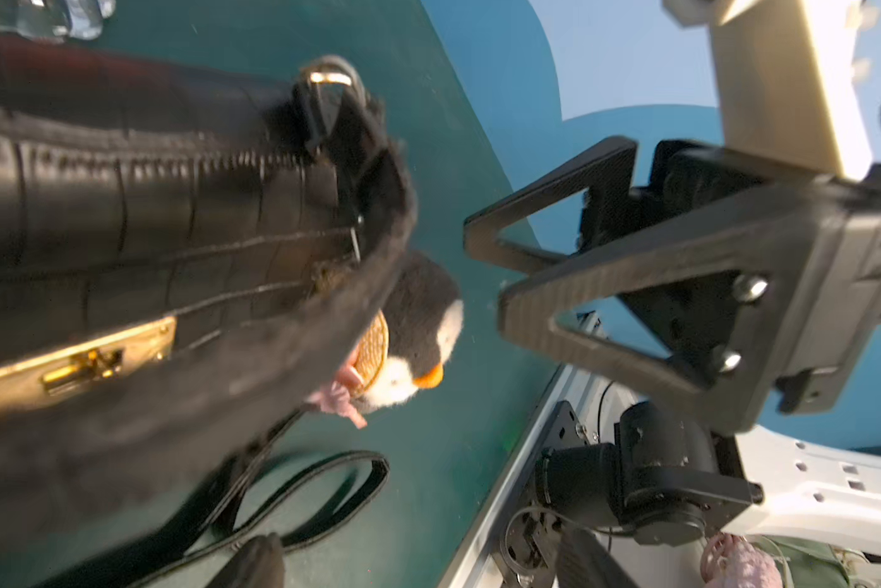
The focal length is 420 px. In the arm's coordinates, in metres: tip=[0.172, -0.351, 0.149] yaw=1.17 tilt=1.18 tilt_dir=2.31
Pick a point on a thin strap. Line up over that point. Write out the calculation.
Thin strap: at (377, 477)
Where the gripper would land: (193, 523)
Gap right in the picture ≈ 0.098 m
Gap up in the picture ≈ 0.023 m
Picture right, in the arm's axes = (cos(yaw), sin(yaw)) = (cos(1.17), sin(1.17)) = (0.390, 0.921)
Picture up, in the arm's axes = (-sin(yaw), cos(yaw)) = (-0.921, 0.390)
Move = gap right · picture right + gap up · picture up = 0.098 · (0.390, 0.921) + 0.023 · (-0.921, 0.390) = (0.017, 0.099) m
New position = tip + move = (0.172, -0.351) + (0.017, 0.099) = (0.189, -0.252) m
Length of the move = √(0.017² + 0.099²) = 0.100 m
Lined up before the move (within 0.02 m)? 0.100 ≥ 0.02, so no
